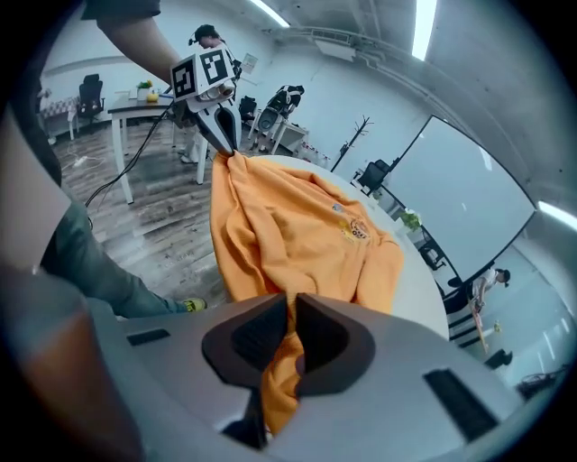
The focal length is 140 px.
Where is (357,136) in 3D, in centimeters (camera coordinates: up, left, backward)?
(203.3, -142.4, -250.6)

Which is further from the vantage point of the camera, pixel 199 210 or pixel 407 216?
pixel 199 210

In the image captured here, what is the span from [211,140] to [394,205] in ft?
11.421

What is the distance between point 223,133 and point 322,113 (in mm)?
3758

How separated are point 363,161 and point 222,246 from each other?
10.947 ft

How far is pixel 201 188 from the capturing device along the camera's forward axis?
123.1 centimetres

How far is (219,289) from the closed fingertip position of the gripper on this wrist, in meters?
0.835

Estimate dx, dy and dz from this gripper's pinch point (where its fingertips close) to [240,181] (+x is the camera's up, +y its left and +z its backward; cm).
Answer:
(13.4, 8.4, -11.2)

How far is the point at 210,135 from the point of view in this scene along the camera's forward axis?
0.197 m

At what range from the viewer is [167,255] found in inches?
27.05

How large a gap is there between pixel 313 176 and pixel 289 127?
3.106 meters

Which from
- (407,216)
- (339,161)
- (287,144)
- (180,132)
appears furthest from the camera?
(287,144)

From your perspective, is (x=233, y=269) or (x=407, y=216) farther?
(x=407, y=216)

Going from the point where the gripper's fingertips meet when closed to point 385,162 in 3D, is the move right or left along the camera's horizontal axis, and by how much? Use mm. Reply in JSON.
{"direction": "right", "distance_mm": 1881}

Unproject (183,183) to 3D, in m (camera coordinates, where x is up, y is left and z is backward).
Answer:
(0.466, 1.138, -1.147)

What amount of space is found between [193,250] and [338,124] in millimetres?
3615

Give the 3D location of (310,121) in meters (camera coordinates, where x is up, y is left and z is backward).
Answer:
(2.753, -0.449, -2.945)

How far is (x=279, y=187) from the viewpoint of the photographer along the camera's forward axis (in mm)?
254

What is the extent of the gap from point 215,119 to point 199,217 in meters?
1.051

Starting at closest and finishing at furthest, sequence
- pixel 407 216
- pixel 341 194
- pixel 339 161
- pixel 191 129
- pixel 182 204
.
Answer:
1. pixel 341 194
2. pixel 407 216
3. pixel 182 204
4. pixel 191 129
5. pixel 339 161

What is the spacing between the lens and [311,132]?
9.950ft

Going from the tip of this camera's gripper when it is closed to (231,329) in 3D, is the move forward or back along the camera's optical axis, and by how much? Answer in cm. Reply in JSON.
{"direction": "back", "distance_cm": 5.0}

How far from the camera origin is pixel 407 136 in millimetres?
1987

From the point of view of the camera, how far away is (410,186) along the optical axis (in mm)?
2291

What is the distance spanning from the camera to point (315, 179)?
1.218 ft

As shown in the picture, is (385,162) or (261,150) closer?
(385,162)

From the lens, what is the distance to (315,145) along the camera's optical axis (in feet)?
10.172
